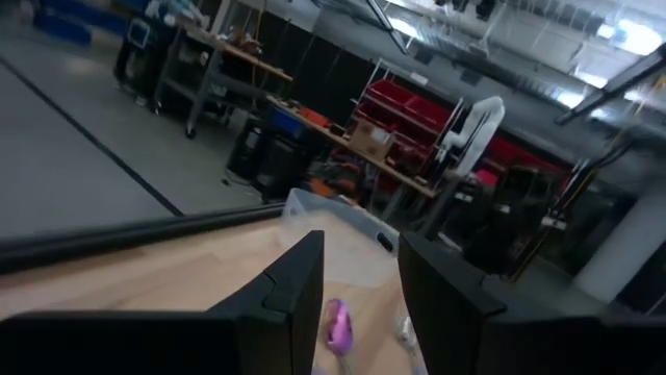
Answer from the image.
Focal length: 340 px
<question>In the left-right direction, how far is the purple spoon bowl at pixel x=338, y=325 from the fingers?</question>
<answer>0.7 cm left</answer>
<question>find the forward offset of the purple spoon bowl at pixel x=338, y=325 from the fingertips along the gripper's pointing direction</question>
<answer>Roughly 21.1 cm</answer>
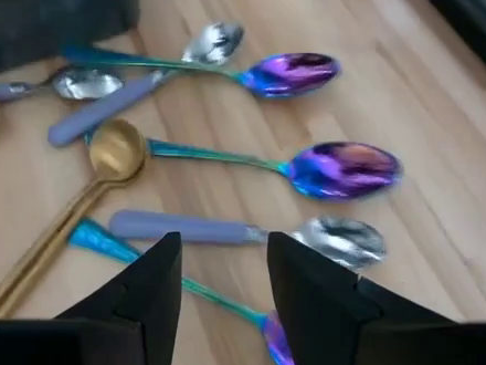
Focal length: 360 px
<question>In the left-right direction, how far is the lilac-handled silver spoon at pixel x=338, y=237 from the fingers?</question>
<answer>7.7 cm right</answer>
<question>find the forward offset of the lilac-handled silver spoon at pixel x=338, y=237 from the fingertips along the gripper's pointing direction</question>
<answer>Roughly 10.1 cm</answer>
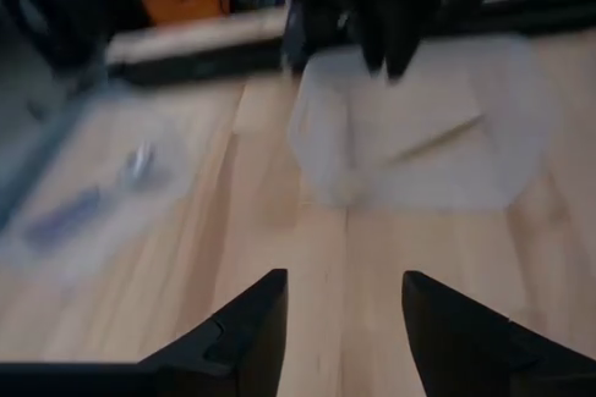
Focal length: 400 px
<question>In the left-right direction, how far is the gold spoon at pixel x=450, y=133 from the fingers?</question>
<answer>12.3 cm right</answer>
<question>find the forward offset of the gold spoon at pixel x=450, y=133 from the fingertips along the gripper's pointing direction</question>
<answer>Roughly 30.5 cm</answer>
